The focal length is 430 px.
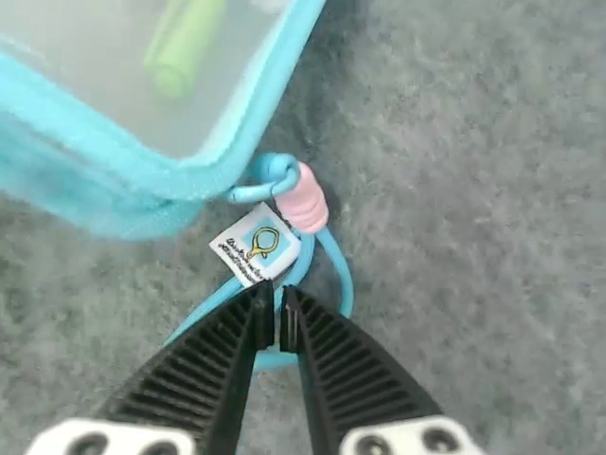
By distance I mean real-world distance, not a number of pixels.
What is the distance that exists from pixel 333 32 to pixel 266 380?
161mm

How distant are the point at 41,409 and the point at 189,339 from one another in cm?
9.5

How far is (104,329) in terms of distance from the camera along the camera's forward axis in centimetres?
16.3

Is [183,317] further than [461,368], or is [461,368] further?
[461,368]

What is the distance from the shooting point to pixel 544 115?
0.23m

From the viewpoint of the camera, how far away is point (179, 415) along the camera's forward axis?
3.14 inches

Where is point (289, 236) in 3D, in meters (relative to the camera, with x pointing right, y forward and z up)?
(-0.010, 0.181, -0.004)

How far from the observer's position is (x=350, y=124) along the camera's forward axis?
19.9 centimetres

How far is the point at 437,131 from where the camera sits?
8.30 inches

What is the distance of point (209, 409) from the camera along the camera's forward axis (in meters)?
0.08

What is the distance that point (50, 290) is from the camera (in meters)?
0.16

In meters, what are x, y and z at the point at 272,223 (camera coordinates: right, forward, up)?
(-0.017, 0.181, 0.002)

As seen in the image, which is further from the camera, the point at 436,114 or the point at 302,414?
the point at 436,114

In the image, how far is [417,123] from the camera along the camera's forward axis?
209 millimetres

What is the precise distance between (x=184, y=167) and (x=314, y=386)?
59 millimetres

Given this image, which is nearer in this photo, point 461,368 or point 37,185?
point 37,185

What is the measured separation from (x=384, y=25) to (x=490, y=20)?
6.3cm

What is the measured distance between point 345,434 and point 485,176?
16.9 centimetres

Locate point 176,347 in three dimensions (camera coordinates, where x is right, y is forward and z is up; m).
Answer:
(-0.031, 0.098, -0.027)

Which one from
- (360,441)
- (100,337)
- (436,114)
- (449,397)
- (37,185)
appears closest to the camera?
(360,441)

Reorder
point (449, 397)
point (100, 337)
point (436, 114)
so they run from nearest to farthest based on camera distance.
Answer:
point (100, 337), point (449, 397), point (436, 114)

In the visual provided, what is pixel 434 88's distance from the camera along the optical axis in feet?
0.70

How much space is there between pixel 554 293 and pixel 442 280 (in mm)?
60
